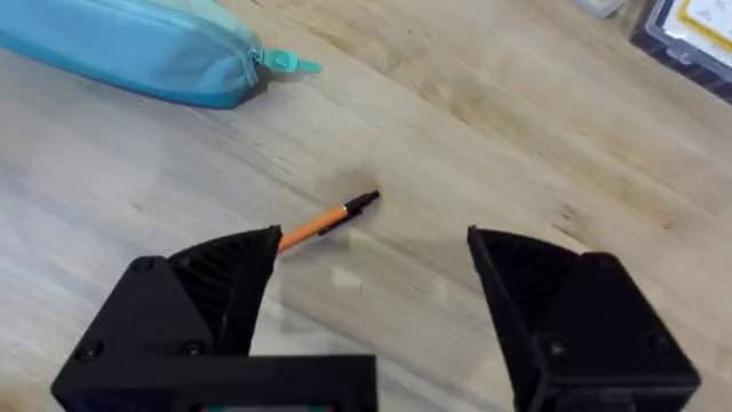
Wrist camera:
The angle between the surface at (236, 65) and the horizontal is 65°.
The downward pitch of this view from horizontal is 83°.
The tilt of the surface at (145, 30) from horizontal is 61°.
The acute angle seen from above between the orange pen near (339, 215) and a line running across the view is 28°.
